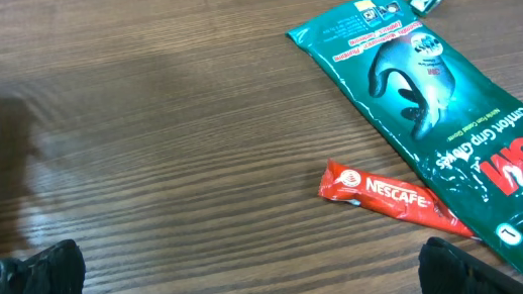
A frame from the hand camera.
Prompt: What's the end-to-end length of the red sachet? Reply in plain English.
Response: The real-world length of the red sachet comes to approximately 10.2 cm.

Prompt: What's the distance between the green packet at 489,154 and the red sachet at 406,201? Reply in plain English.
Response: Going straight from the green packet at 489,154 to the red sachet at 406,201 covers 8.5 cm.

